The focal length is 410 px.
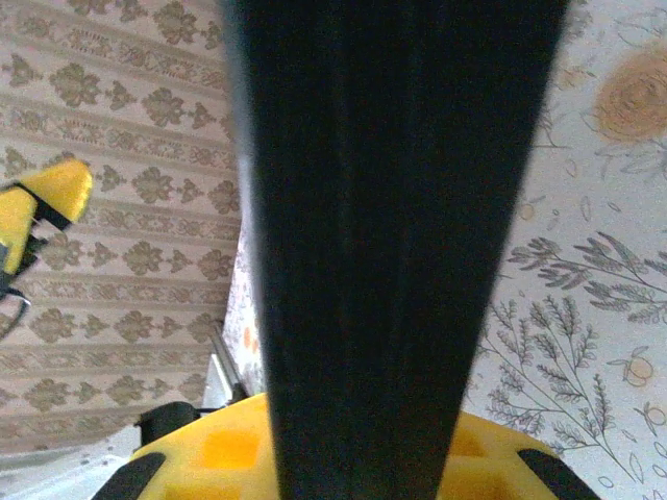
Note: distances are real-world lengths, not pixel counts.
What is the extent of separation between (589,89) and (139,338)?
83.9cm

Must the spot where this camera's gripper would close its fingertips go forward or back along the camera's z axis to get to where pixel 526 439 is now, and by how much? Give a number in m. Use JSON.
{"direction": "back", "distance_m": 0.027}

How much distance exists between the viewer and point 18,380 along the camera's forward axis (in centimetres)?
73.1

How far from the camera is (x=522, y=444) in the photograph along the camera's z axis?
0.210 ft

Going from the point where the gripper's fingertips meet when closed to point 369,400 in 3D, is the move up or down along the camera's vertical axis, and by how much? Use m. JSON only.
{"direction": "up", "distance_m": 0.017}

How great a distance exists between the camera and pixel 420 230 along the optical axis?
0.042m

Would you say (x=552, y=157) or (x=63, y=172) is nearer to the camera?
(x=552, y=157)

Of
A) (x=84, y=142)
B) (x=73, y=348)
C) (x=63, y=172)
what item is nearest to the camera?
(x=63, y=172)

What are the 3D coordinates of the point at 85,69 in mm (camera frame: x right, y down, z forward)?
(-406, -293, 652)

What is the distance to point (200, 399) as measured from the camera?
35.71 inches

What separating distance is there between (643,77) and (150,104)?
0.719 m

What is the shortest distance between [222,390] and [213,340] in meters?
0.120

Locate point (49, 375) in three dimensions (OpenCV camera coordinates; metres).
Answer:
(-0.537, 0.235, 0.752)

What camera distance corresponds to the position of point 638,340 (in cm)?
18.4

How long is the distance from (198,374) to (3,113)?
1.943ft

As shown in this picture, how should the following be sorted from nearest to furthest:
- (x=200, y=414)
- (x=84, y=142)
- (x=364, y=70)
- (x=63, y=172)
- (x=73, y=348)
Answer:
(x=364, y=70) < (x=63, y=172) < (x=200, y=414) < (x=84, y=142) < (x=73, y=348)

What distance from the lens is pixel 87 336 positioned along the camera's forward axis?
76.4 cm

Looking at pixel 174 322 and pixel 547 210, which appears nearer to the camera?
pixel 547 210

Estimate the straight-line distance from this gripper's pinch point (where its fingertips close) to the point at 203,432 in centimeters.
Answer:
3.4

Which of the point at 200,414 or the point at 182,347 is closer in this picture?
the point at 200,414

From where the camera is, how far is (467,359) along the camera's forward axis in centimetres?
4.8

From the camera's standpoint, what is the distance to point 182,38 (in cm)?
70.2

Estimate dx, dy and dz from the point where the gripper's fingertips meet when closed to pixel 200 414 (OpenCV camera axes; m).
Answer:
(-0.198, 0.202, 0.491)

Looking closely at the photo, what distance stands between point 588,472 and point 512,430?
17.7cm

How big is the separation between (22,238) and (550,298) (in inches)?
13.94

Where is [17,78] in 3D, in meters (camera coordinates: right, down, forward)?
(-0.490, -0.262, 0.617)

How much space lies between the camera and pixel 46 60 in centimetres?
62.7
